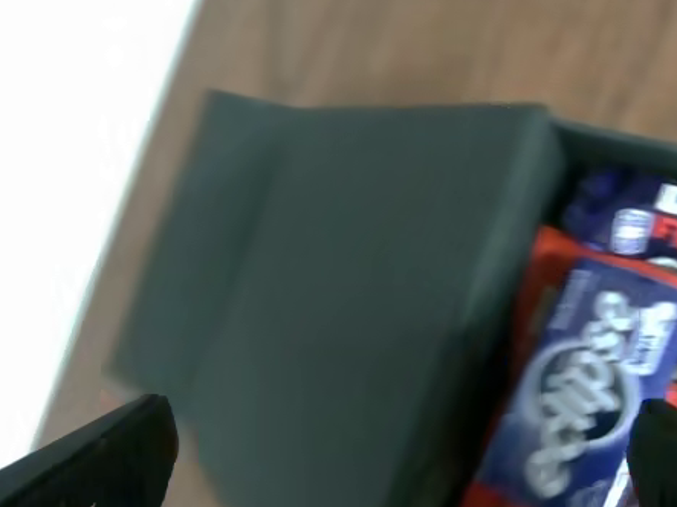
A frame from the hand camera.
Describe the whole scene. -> A dark box lies open with its flap folded out to one side, and packets in blue and red packaging with white lettering are inside it. A plain white area fills the upper left, and black gripper tips show at the lower edges. The picture is rather blurry.
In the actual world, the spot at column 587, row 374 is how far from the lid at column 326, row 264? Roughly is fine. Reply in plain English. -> Approximately 5 inches.
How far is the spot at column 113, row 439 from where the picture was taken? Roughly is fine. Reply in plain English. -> It's 3 inches away.
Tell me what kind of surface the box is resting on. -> It is resting on a brown surface that looks like wood.
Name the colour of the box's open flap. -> Dark grey-green
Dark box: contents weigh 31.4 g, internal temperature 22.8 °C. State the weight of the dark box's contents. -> The contents of the dark box weigh 31.4 g.
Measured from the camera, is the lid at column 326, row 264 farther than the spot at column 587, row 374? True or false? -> true
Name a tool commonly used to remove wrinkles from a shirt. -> A clothes iron
